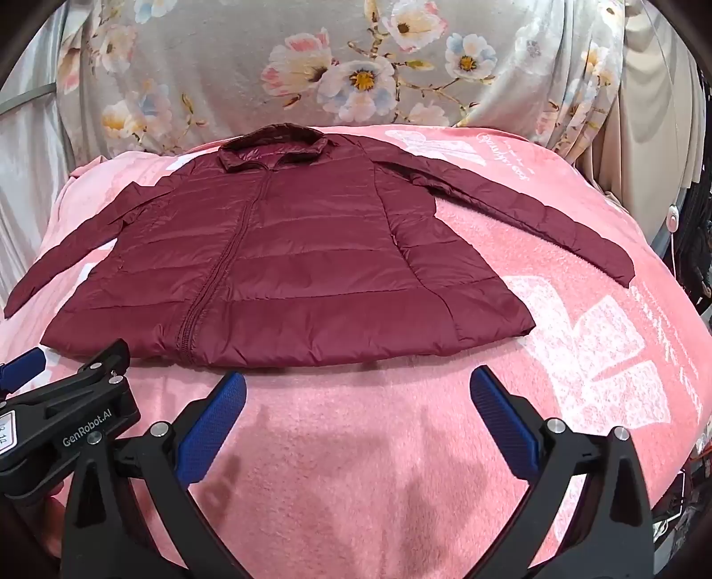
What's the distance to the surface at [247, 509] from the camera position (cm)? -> Its depth is about 10.7 centimetres.
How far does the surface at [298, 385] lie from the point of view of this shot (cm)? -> 16.9 centimetres or so.
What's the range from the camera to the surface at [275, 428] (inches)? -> About 5.8 inches from the camera.
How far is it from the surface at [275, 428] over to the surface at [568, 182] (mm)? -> Somewhere around 789 millimetres.
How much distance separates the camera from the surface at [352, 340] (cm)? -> Close to 16.3 centimetres.
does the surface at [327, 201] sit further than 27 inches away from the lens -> no
